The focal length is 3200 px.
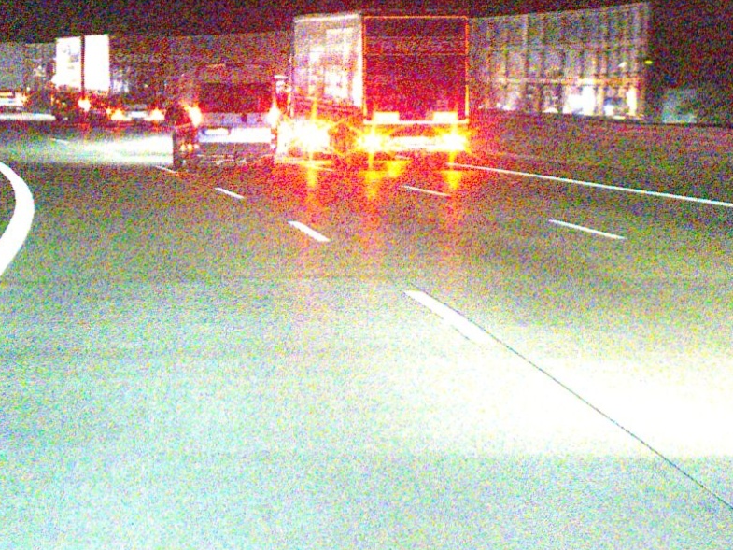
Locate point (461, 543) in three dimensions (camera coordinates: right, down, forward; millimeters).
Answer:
(348, 977, 11756)

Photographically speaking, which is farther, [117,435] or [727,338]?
[727,338]

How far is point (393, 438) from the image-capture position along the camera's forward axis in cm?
1566

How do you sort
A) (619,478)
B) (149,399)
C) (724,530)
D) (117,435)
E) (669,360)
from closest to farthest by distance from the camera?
1. (724,530)
2. (619,478)
3. (117,435)
4. (149,399)
5. (669,360)

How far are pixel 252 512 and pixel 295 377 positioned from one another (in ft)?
21.7

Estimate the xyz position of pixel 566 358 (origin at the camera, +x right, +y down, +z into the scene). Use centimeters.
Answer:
(129, 53, 2078)

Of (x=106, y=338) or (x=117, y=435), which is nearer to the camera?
(x=117, y=435)

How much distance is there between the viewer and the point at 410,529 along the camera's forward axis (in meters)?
12.1

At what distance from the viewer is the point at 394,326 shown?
2359cm

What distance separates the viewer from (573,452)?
592 inches

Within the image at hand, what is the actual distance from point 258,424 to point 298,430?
1.58ft

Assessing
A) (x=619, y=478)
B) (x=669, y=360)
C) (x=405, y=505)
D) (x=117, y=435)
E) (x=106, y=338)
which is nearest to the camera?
(x=405, y=505)

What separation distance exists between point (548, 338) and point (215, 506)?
983cm

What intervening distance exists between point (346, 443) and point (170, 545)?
3748 millimetres

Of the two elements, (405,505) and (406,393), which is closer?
(405,505)

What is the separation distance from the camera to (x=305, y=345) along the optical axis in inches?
869

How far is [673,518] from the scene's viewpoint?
12.5 meters

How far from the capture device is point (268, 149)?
72.2 m

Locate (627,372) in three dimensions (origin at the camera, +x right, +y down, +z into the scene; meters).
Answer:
(1.59, 0.59, 19.57)

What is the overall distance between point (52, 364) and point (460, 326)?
14.2 ft

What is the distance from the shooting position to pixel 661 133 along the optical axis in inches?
3123

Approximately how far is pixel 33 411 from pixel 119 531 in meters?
5.21

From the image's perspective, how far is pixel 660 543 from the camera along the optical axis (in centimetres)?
1184
